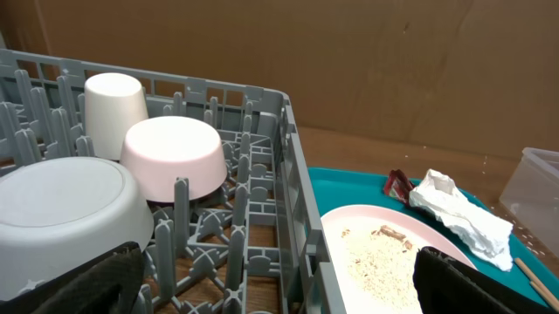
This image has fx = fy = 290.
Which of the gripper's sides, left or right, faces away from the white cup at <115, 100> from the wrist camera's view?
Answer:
right
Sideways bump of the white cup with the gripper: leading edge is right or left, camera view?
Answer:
left
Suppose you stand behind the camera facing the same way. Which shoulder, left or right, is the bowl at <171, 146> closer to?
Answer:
left
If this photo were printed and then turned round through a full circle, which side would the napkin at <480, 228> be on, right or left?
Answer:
right
